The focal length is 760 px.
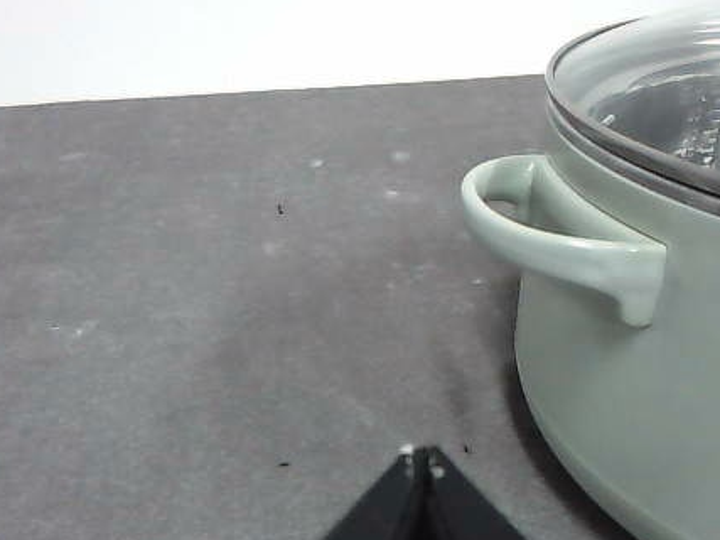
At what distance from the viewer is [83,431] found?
331 millimetres

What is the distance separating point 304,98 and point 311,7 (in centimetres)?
8.3

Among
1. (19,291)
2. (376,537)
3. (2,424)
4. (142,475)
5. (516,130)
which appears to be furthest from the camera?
(516,130)

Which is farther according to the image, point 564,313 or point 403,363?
point 403,363

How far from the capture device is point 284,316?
15.81 inches

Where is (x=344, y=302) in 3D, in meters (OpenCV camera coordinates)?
(-0.008, 0.018, 0.409)

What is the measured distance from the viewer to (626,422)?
0.220m

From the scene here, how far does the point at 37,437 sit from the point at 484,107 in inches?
18.74

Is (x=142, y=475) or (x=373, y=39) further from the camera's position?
(x=373, y=39)

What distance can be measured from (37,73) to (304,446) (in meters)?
0.552

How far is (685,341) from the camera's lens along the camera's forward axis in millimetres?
194

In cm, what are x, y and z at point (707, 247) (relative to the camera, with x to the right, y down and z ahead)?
(8.5, -0.6, 18.2)

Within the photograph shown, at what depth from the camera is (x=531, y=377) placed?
11.18 inches

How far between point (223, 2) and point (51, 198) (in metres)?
0.268

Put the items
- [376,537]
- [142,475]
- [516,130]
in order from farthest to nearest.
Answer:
1. [516,130]
2. [142,475]
3. [376,537]

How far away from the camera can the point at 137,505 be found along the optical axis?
292 mm

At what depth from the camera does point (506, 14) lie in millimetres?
742

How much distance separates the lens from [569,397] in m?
0.249

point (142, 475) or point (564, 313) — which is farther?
point (142, 475)

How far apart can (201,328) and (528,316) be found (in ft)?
0.602

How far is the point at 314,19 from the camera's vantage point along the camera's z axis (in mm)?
729

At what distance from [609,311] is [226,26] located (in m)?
0.591

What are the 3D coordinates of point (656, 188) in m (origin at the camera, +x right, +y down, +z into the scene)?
(0.076, -0.021, 0.193)
